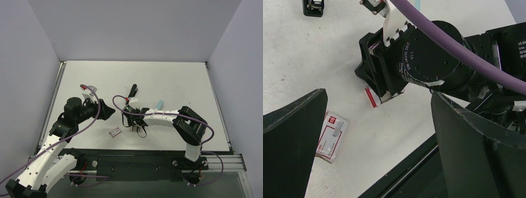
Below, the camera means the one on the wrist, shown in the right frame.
- the small pinkish-red box at (333, 137) approach depth from the jaw tips: 5 cm
- the small pinkish-red box at (333, 137) L/R of the fingertips: left
